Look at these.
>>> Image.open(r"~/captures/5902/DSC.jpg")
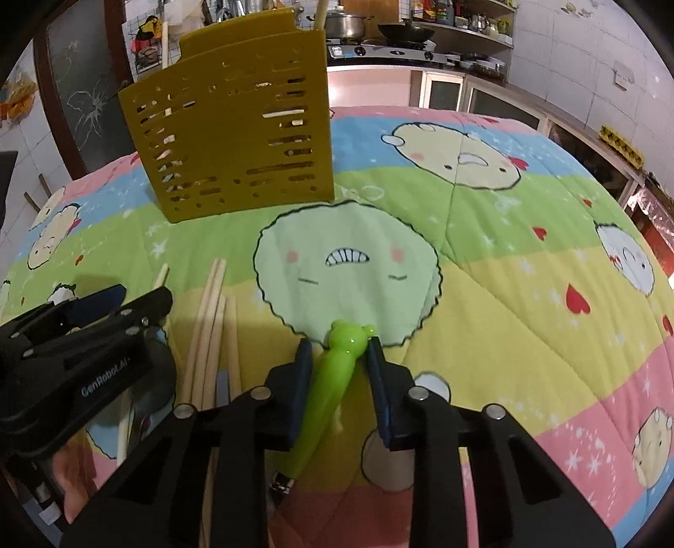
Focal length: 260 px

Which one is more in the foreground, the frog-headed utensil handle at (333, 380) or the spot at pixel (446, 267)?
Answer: the frog-headed utensil handle at (333, 380)
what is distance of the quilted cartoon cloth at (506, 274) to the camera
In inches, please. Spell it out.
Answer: six inches
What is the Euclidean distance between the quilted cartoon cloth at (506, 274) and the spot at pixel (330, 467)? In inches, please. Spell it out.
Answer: six inches
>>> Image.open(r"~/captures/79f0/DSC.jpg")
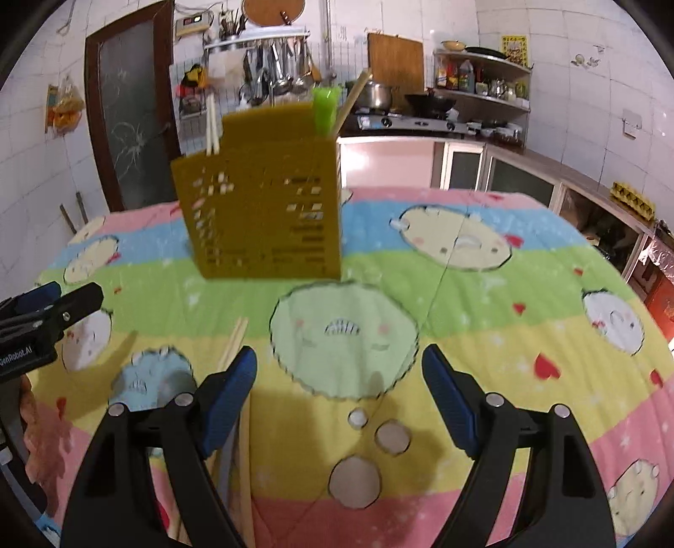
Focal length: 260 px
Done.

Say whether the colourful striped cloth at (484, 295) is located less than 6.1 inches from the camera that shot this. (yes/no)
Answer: no
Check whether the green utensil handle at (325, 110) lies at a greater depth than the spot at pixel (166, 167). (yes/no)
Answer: no
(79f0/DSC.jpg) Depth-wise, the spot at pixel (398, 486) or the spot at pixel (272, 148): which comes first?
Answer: the spot at pixel (398, 486)
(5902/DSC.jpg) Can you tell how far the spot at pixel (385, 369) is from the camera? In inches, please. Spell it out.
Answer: four inches
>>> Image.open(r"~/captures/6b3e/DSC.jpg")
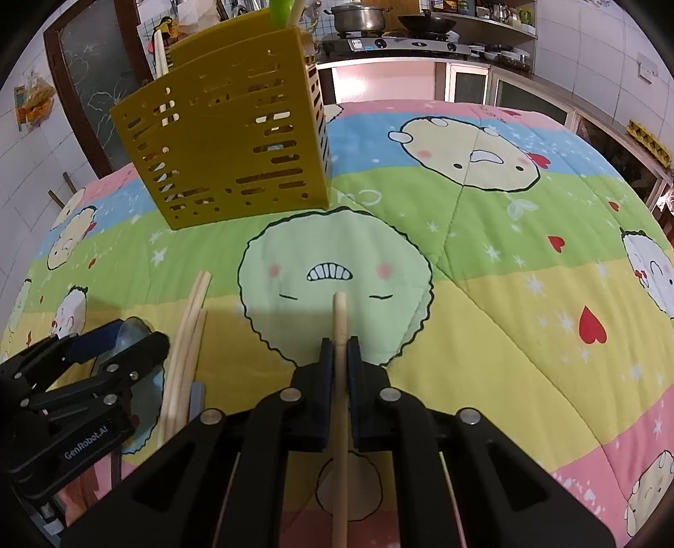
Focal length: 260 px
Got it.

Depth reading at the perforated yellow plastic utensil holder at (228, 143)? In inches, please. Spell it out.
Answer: six inches
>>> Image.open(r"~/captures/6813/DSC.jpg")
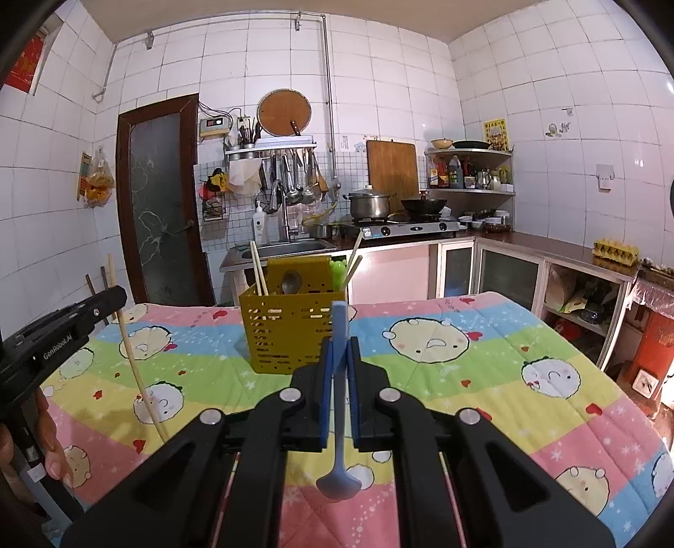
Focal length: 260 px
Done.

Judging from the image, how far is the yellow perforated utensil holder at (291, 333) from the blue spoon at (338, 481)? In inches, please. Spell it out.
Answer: ten inches
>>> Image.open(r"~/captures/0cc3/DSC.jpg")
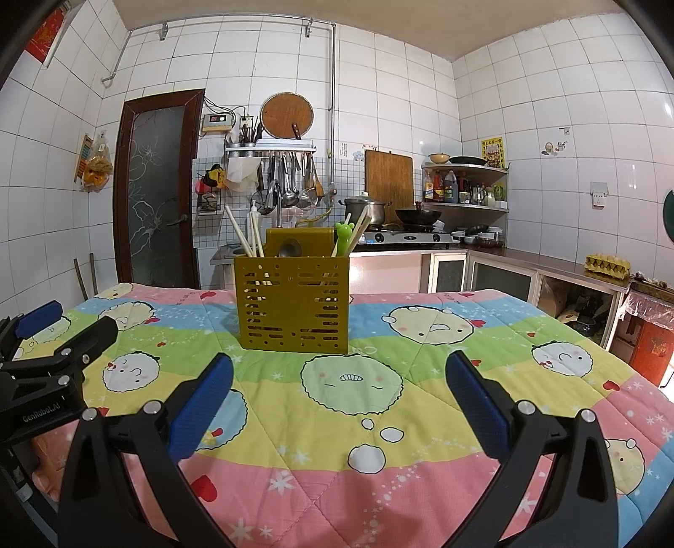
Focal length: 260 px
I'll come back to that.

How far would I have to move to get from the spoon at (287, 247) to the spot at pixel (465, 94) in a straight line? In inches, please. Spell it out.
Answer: one hundred three inches
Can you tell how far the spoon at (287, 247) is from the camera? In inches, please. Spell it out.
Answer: fifteen inches
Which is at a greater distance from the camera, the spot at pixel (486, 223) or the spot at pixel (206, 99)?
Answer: the spot at pixel (486, 223)
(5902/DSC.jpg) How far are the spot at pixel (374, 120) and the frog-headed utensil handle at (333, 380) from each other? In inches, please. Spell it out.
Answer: twelve inches
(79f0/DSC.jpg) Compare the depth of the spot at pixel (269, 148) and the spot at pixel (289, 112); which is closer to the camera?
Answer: the spot at pixel (269, 148)
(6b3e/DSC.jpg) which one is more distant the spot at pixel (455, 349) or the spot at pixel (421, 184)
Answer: the spot at pixel (421, 184)
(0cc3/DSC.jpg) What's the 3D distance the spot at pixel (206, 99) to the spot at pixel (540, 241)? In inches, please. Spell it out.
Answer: one hundred two inches
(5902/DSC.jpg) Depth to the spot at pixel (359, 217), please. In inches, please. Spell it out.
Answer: seven inches
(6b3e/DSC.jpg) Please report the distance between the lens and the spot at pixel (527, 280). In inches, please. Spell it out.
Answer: five inches
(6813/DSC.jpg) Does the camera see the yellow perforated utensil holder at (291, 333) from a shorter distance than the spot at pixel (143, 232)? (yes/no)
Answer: yes
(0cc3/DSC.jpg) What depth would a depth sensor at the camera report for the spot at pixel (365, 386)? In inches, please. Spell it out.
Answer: ten inches
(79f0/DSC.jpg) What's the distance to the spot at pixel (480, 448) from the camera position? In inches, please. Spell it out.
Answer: two inches
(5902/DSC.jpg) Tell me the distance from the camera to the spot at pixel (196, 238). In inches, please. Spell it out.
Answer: seven inches
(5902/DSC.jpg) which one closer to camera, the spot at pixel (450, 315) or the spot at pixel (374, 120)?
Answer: the spot at pixel (450, 315)
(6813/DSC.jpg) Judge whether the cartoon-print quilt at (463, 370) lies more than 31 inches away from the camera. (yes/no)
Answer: no
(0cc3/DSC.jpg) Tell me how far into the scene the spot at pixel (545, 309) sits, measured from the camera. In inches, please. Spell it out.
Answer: forty-two inches
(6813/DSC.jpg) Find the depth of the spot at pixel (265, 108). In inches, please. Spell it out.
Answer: fifty-six inches
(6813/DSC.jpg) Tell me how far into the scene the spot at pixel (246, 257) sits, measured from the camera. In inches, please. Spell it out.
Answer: forty-nine inches
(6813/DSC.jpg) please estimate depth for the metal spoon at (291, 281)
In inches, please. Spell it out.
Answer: sixteen inches
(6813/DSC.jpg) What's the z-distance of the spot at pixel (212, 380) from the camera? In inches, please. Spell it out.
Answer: fourteen inches
